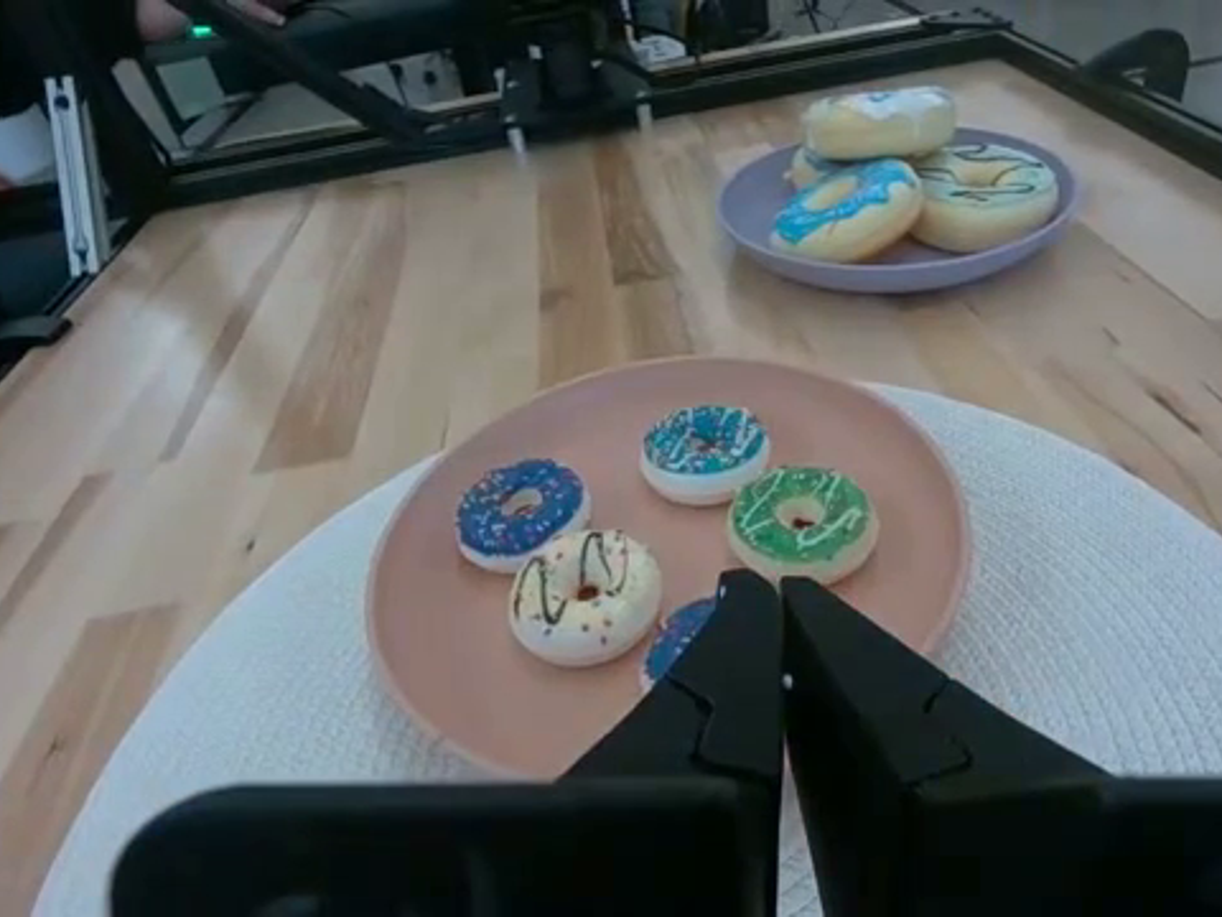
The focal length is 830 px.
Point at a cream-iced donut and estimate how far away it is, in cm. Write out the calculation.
Pixel: (584, 597)
Endpoints: (510, 598), (658, 598)
Span in the image = 658 - 510 = 148 px
Actual span ≈ 4.8 cm
Depth = focal length * actual span / span in the image = 830 * 4.8 / 148 = 26.9 cm
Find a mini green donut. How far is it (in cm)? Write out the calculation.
Pixel: (805, 526)
Endpoints: (729, 516), (876, 530)
Span in the image = sqrt((876 - 729)^2 + (530 - 516)^2) = 148 px
Actual span ≈ 4.9 cm
Depth = focal length * actual span / span in the image = 830 * 4.9 / 148 = 27.5 cm
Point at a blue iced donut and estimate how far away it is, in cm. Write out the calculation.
Pixel: (528, 505)
Endpoints: (462, 547), (573, 475)
Span in the image = sqrt((573 - 462)^2 + (547 - 475)^2) = 132 px
Actual span ≈ 4.7 cm
Depth = focal length * actual span / span in the image = 830 * 4.7 / 132 = 29.6 cm
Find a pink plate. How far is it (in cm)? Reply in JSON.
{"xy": [523, 711], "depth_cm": 24.5}
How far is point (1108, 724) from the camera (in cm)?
22.6
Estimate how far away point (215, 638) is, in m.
0.292
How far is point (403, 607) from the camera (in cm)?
27.1
